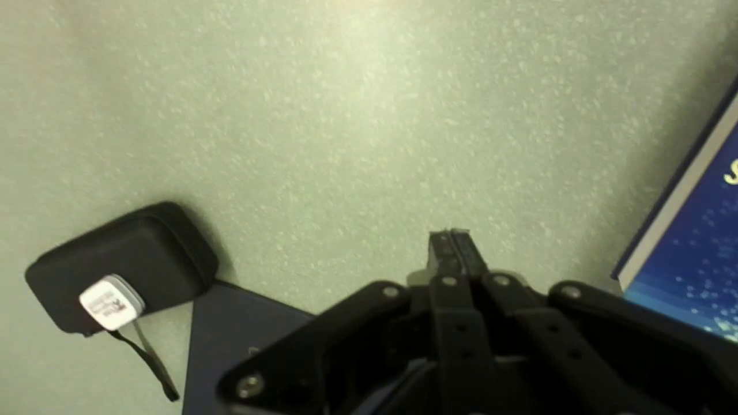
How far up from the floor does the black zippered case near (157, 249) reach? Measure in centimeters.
7.2
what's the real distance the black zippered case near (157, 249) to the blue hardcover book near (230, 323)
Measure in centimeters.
12.8
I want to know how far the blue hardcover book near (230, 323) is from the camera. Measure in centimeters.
47.7
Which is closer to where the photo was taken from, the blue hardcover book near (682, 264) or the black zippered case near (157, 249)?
blue hardcover book
